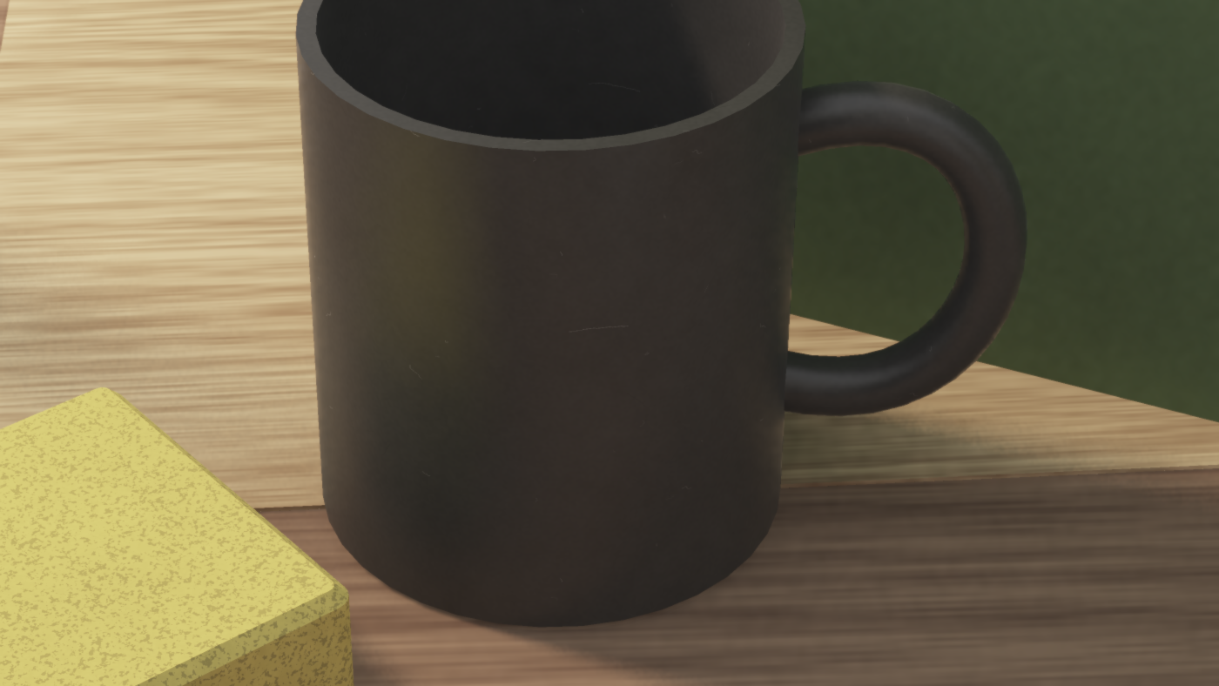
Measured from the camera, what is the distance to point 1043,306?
1.654 ft

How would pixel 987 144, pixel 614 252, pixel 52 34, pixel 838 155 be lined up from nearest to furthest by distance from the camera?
pixel 614 252, pixel 987 144, pixel 838 155, pixel 52 34

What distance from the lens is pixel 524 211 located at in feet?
1.351

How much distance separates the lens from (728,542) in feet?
1.516

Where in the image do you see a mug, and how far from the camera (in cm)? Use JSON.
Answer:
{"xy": [591, 287], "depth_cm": 42.0}

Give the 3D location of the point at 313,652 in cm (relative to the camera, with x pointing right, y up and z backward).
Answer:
(-4.2, -4.4, -41.4)

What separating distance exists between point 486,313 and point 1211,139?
0.130 m

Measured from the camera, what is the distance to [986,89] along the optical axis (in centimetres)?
48.6

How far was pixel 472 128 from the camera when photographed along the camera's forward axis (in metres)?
0.486

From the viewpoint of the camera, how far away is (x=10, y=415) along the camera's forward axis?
50.0cm

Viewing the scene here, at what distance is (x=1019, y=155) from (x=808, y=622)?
0.090 meters

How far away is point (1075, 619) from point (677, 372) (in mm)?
79

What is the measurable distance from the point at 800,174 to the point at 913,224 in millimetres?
22

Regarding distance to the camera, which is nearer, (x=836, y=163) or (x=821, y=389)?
(x=821, y=389)

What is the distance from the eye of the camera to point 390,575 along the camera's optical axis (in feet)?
1.515

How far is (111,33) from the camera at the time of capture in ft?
2.008

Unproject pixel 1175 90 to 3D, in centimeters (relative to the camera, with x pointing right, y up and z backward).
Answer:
(9.2, 4.1, -47.2)
